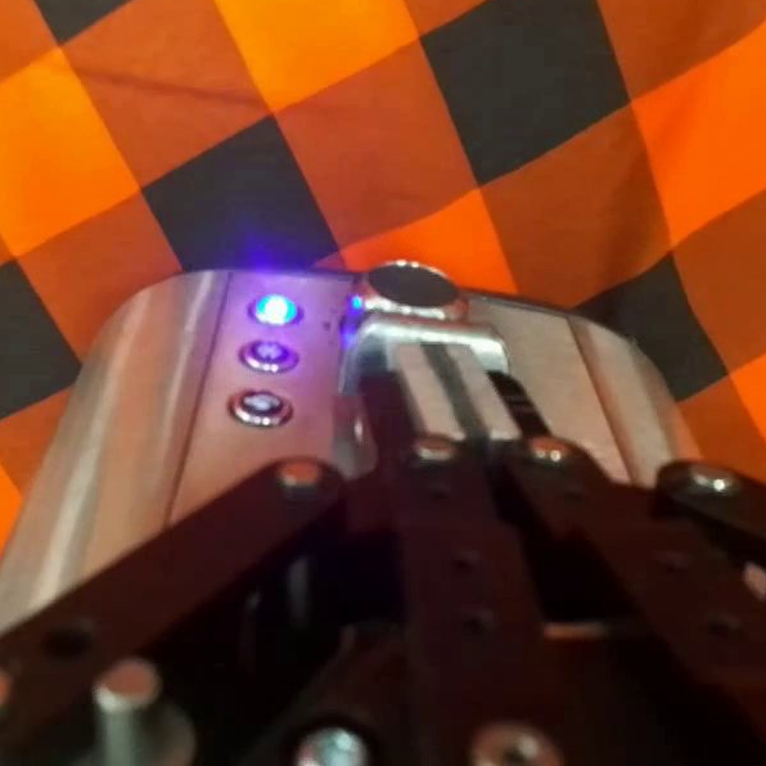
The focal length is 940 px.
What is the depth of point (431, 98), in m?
0.233
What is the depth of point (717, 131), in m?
0.228
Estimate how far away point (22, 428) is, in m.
0.282
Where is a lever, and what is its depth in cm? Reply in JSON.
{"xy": [437, 332], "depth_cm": 17.5}
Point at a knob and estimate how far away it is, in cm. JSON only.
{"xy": [411, 287], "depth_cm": 19.4}
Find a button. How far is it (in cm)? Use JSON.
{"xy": [274, 309], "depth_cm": 22.0}
